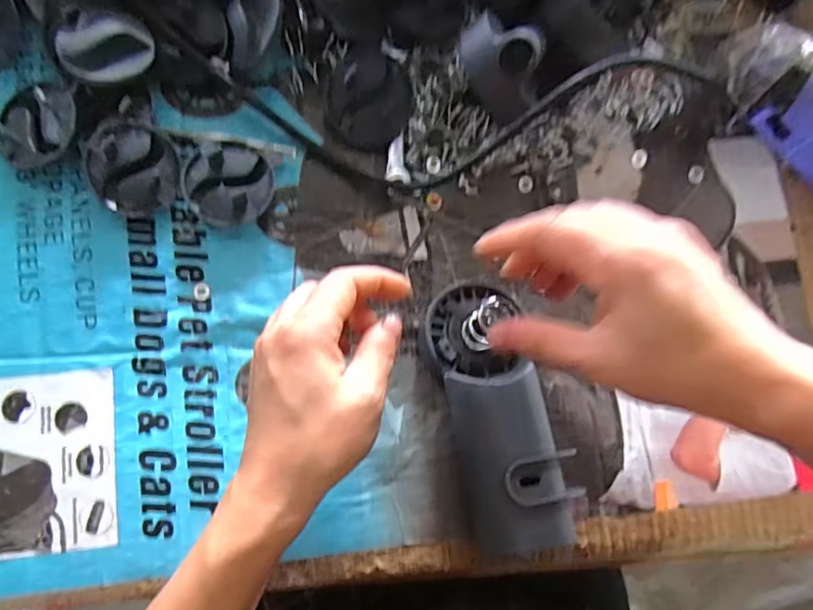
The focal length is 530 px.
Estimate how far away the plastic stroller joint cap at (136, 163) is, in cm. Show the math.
Opposite edges: (130, 121), (130, 217)
Real size ≈ 6.1 cm
Apparent size = 217 - 121 = 96 px
Distance from the camera = focal length · real size / apparent size = 530 · 6.1 / 96 = 33.7 cm
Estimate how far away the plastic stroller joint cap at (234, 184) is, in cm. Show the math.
Opposite edges: (181, 184), (275, 184)
Real size ≈ 5.9 cm
Apparent size = 275 - 181 = 94 px
Distance from the camera = focal length · real size / apparent size = 530 · 5.9 / 94 = 33.3 cm
